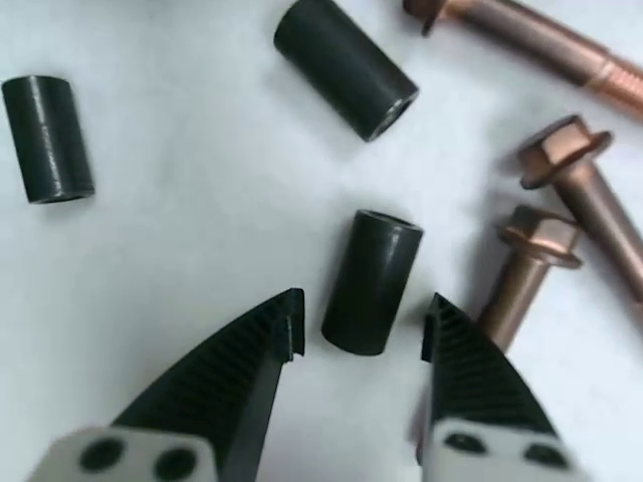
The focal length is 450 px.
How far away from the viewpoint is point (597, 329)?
0.113m

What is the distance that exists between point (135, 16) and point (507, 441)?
0.461 ft

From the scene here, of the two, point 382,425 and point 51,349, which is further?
point 51,349

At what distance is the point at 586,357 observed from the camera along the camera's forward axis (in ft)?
0.376

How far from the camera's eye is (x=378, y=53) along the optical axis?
0.359ft

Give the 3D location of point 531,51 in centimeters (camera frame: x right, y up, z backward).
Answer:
(4.7, 4.4, -10.5)

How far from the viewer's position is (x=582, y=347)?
114 mm

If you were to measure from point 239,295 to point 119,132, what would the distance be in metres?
0.061

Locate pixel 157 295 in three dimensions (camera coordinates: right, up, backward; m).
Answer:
(-0.053, -0.017, -0.140)

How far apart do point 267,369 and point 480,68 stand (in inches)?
3.51

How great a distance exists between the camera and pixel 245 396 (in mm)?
91

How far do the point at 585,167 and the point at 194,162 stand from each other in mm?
103

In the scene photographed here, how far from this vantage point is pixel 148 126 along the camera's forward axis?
5.24 inches

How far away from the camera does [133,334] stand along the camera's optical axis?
0.143 metres

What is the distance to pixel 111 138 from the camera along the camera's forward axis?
0.136 m

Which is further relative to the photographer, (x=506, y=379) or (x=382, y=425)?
(x=382, y=425)

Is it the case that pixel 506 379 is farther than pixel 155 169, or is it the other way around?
pixel 155 169

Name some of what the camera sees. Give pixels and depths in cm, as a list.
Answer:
- sleeve (375, 272): 11.8 cm
